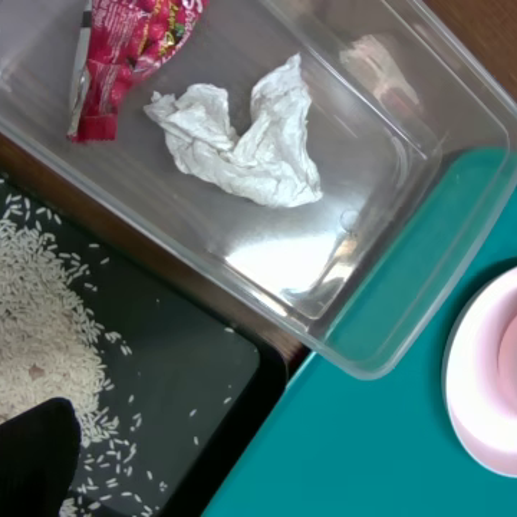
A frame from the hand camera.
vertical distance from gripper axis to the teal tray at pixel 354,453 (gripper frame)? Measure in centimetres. 23 centimeters down
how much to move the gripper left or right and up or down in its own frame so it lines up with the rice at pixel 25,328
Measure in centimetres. 18 centimeters left and 10 centimeters down
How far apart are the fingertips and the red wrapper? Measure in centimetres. 27 centimeters
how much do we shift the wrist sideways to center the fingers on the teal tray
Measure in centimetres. 4 centimeters right
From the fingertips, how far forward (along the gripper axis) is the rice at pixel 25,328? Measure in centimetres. 17 centimeters
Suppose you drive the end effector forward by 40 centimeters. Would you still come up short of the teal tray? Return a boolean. false
